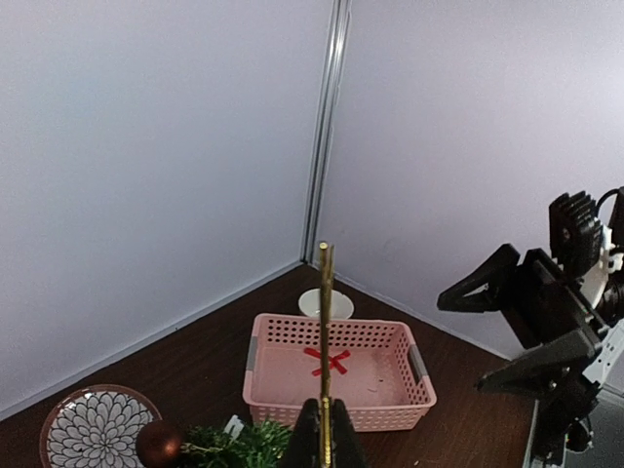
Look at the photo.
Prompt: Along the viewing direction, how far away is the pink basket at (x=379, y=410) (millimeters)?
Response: 440

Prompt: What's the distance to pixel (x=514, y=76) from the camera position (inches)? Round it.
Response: 21

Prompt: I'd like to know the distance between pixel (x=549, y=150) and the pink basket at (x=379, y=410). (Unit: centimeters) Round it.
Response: 59

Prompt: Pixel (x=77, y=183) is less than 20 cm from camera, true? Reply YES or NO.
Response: NO

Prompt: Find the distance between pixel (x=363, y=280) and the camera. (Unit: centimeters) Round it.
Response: 92

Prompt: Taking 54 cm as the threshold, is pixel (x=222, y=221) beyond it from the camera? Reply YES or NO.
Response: YES

